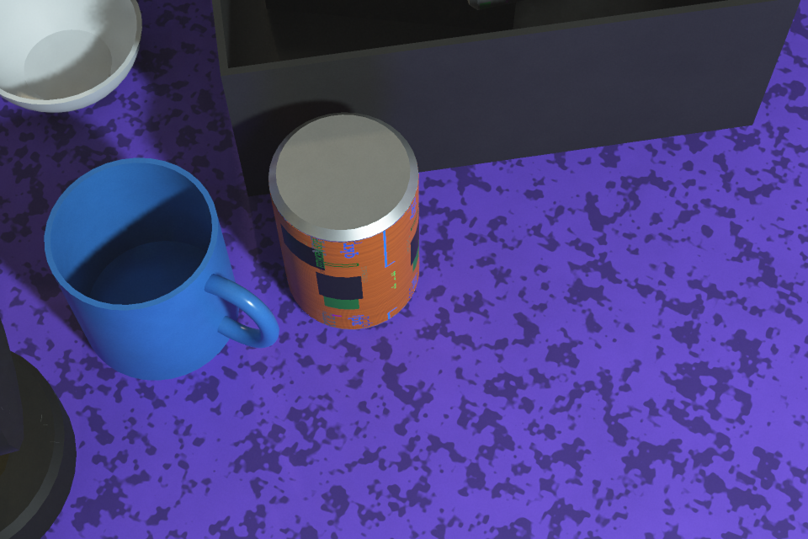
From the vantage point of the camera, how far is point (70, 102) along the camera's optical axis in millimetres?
785

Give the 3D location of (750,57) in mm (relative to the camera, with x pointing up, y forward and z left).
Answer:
(115, 750, -189)

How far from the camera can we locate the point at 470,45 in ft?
2.297

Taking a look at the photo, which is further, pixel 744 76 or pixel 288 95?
pixel 744 76

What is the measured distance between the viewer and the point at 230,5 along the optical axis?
837mm

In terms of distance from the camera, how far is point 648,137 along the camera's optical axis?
0.808 meters

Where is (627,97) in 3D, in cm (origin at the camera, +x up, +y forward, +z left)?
(9.6, 76.6, -12.4)

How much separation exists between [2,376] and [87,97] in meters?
0.216

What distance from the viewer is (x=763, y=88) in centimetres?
78.0

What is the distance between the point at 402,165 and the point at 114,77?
210 millimetres

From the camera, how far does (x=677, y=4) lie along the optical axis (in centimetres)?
85.2

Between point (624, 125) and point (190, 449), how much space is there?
12.02 inches

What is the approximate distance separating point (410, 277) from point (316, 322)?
6.2 cm

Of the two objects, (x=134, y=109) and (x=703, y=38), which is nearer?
(x=703, y=38)

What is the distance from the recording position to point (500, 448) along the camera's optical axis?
28.53 inches

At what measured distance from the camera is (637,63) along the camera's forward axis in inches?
29.05

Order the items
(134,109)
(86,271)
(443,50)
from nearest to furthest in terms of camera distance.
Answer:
1. (443,50)
2. (86,271)
3. (134,109)
